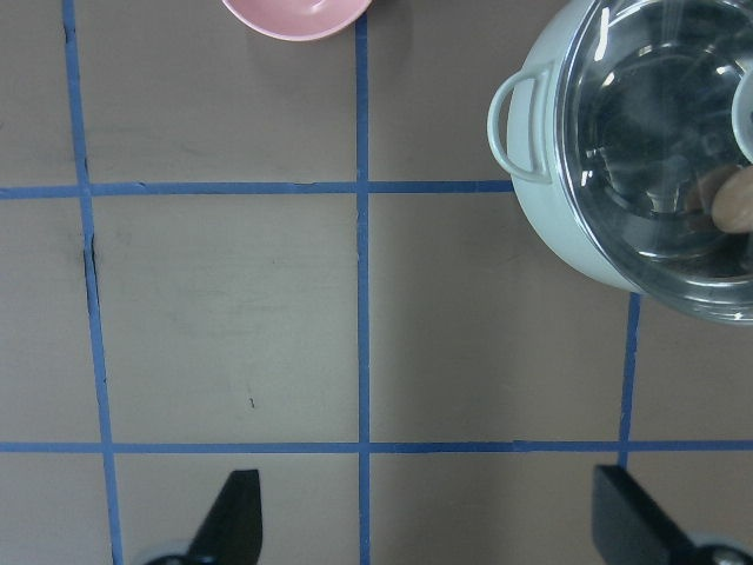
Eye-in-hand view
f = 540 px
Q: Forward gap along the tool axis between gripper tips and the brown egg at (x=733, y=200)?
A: 0.245 metres
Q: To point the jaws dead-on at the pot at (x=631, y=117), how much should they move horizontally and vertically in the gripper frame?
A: Right: 0.179 metres, then up: 0.157 metres
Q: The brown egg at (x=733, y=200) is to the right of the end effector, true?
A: Yes
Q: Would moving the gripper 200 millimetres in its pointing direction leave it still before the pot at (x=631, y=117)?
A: Yes
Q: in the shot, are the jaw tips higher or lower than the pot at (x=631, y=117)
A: Lower
